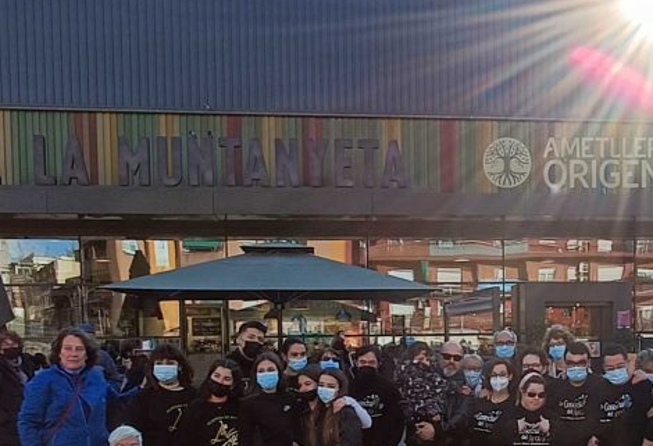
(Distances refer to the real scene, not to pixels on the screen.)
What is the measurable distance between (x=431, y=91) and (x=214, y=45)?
507 centimetres

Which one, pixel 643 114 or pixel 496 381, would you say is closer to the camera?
pixel 496 381

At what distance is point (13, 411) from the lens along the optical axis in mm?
7454

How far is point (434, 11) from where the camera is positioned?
18.6m

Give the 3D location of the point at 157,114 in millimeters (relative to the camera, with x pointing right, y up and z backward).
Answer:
(-3093, 2011, -15438)

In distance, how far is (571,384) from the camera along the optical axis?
553 cm

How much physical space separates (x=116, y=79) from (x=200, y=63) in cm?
187

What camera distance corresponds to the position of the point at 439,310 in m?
15.7

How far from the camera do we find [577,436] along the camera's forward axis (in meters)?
5.25

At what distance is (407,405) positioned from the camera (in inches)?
245

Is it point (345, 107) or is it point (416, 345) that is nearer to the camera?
point (416, 345)

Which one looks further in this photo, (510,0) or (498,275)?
(510,0)

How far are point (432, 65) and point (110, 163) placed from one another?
7589mm

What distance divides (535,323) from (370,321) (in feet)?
11.6

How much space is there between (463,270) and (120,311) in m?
7.22

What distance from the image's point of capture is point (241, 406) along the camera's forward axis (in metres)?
5.34

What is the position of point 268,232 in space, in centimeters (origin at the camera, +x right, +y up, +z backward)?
(-115, -25, -1646)

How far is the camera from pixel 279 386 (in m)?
5.59

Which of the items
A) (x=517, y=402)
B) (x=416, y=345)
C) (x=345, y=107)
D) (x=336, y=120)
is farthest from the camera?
(x=345, y=107)

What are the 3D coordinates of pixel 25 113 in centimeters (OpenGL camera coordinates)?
(-542, 195, -1552)

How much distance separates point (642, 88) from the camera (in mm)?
17133

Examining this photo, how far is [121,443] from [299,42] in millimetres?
15020

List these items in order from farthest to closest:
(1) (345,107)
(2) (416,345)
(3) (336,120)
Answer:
(1) (345,107)
(3) (336,120)
(2) (416,345)
